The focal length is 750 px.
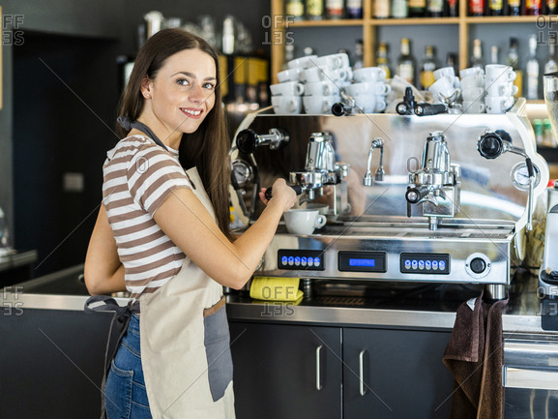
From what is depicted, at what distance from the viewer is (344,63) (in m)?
2.40

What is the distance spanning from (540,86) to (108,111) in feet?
8.95

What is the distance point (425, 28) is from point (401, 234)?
276 cm

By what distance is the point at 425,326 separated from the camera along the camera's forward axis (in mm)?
1900

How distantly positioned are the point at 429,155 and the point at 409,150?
0.23 meters

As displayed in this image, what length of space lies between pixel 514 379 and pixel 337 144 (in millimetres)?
865

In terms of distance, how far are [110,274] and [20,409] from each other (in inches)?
27.3

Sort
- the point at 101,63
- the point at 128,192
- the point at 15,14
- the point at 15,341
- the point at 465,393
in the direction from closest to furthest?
the point at 128,192 < the point at 465,393 < the point at 15,341 < the point at 15,14 < the point at 101,63

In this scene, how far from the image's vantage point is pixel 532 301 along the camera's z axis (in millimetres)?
1971

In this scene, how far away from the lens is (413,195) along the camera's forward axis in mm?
1888

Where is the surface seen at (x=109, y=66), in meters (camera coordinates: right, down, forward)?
(-1.13, -0.95, 5.00)

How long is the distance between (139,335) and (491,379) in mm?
837

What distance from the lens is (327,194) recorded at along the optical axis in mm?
2254

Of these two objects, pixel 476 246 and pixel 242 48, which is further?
pixel 242 48

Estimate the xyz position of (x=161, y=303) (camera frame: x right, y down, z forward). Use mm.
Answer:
(-245, 196, 1570)

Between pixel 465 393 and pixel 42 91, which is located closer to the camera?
pixel 465 393

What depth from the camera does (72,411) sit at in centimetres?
217

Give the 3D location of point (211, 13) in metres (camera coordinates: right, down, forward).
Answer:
(-0.44, -1.27, 4.85)

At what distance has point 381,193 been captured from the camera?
2249 millimetres

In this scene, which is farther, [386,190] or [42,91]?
[42,91]

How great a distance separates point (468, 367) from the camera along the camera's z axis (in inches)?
71.2

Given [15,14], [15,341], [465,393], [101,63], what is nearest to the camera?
[465,393]

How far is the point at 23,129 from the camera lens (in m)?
5.09
